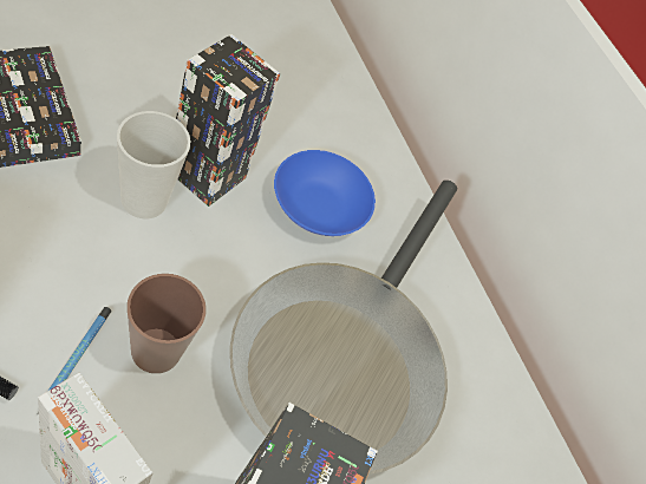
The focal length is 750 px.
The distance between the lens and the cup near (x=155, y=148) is 33.6 inches.
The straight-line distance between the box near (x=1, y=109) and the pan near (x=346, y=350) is 19.1 inches.
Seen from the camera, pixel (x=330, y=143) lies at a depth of 40.2 inches.
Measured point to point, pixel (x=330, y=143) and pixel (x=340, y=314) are 10.4 inches apart.
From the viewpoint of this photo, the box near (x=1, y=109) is 33.9 inches away.
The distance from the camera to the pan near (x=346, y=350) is 33.5 inches.
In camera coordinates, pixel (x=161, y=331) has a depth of 31.4 inches.
